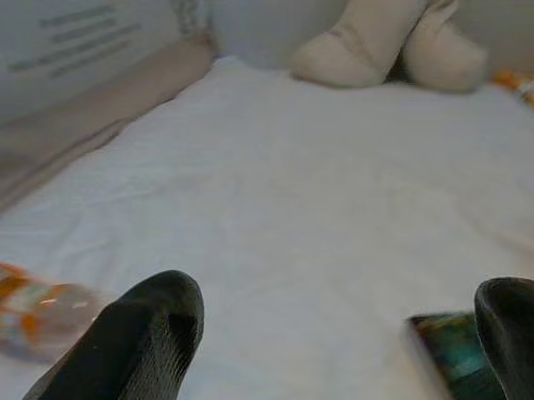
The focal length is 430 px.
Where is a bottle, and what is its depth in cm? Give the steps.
Position in the image: (26, 304)
Opposite edges: (14, 355), (37, 278)
Size in pixels = √((37 - 14)² + (355 - 278)²) = 80 px
Actual size ≈ 5.7 cm
Depth = focal length × actual size / size in pixels = 430 × 5.7 / 80 = 30.6 cm
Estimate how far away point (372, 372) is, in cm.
31.3
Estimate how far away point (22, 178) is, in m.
0.535
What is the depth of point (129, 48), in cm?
81.0
